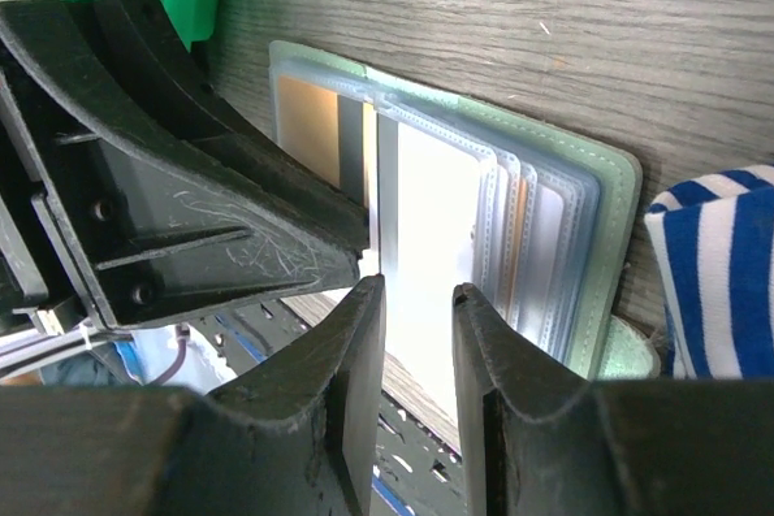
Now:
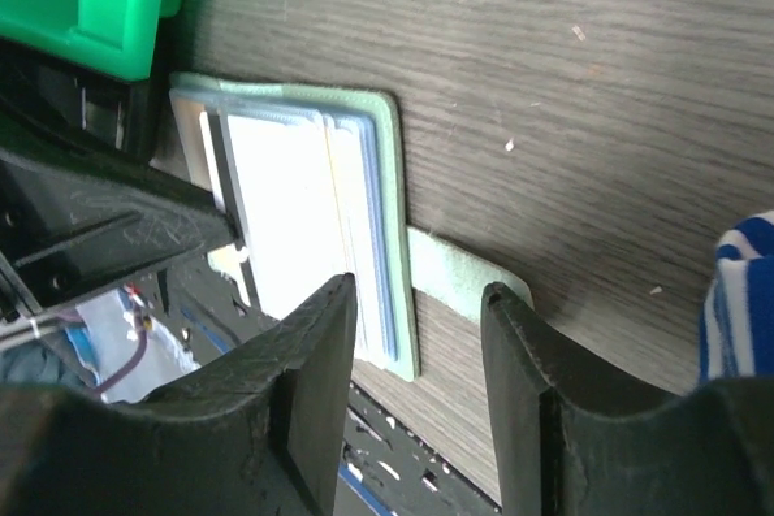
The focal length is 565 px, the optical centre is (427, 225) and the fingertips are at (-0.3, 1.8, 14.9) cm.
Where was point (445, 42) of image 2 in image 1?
[433, 44]
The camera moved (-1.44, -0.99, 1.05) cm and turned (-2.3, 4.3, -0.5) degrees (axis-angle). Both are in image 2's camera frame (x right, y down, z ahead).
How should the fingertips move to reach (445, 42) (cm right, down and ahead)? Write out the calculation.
In image 1: (433, 44)
Lens distortion: small
Without the rotation = (433, 44) rotated by (2.3, -4.3, 0.5) degrees = (392, 18)
Disparity in x = 392 - 445 = -53 px
Pixels from centre = 392 - 427 = -35 px
Depth = (focal length * move right - pixels from centre * move ahead) / disparity = (565 * (-1.44) - (-35) * 1.05) / (-53) = (-813.6 - (-36.75)) / (-53) = -776.85 / (-53) = 14.7 cm
Right of the camera = (x - centre x) * depth / focal length = (445 - 427) * 14.7 / 565 = 0.5 cm
Down from the camera = (y - centre y) * depth / focal length = (42 - 225) * 14.7 / 565 = -4.8 cm
Offset = (right, down, depth) - fingertips = (0.5, -4.8, 14.7) - (-0.3, 1.8, 14.9) = (0.8, -6.6, -0.2) cm
If I closed now, would that point be between the fingertips? no
